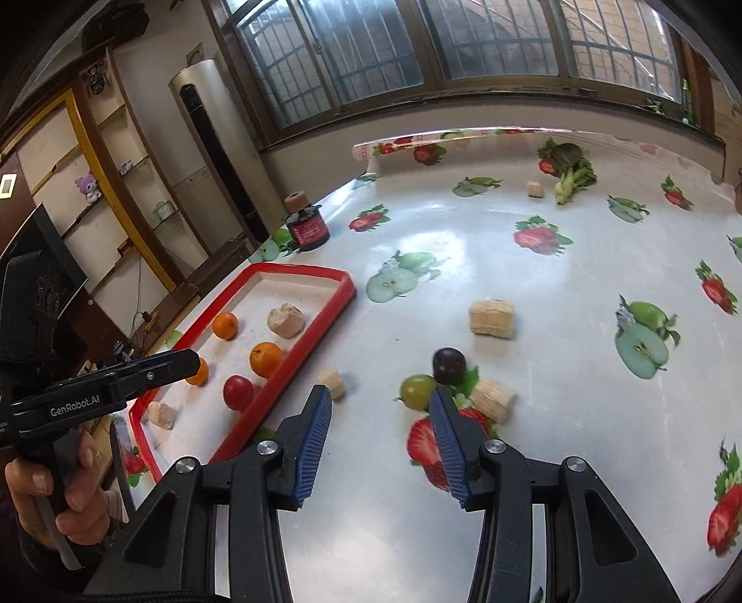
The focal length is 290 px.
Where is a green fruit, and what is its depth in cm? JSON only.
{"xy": [418, 391], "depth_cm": 19.3}
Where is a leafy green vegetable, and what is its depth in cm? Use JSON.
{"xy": [573, 172], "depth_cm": 34.1}
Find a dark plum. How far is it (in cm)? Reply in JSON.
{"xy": [449, 365], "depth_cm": 19.9}
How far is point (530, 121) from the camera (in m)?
0.850
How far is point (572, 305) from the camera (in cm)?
21.8
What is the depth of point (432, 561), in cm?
12.4
